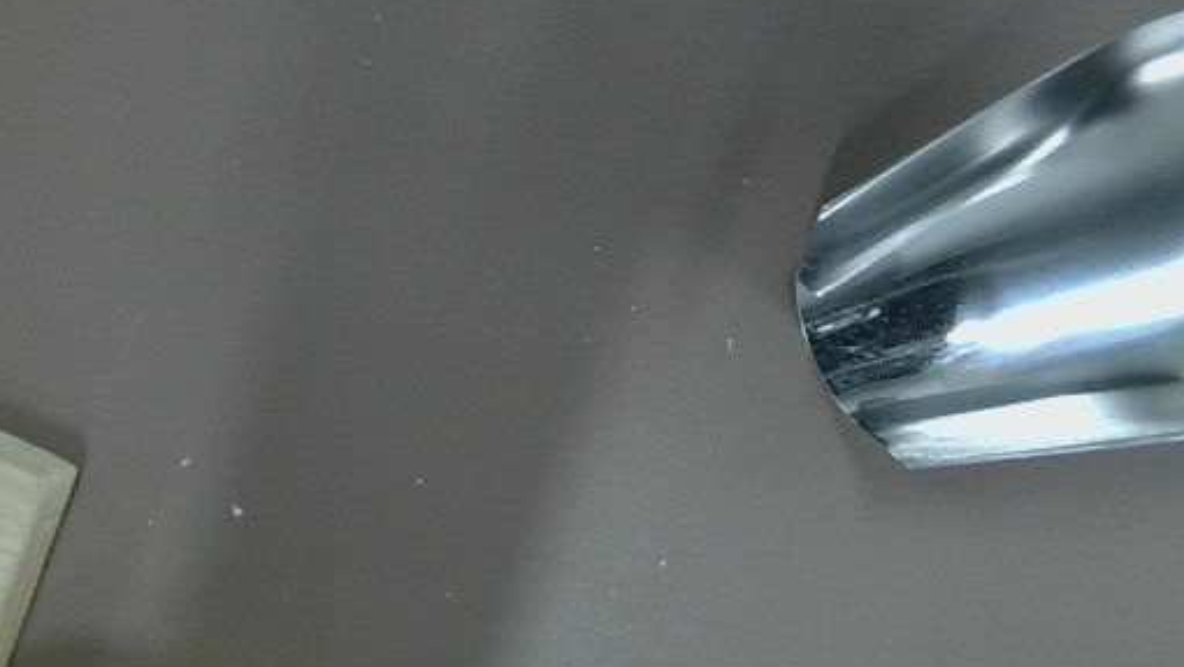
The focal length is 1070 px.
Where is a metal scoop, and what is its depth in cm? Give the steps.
Position in the image: (1157, 249)
Edge pixels: (1090, 51), (1131, 442)
Span in pixels = √((1131 - 1090)² + (442 - 51)²) = 393 px
Physical span ≈ 9.8 cm
Depth = focal length × physical span / span in pixels = 1070 × 9.8 / 393 = 26.7 cm
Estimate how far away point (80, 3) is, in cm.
28.6
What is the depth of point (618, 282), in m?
0.287
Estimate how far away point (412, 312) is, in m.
0.291
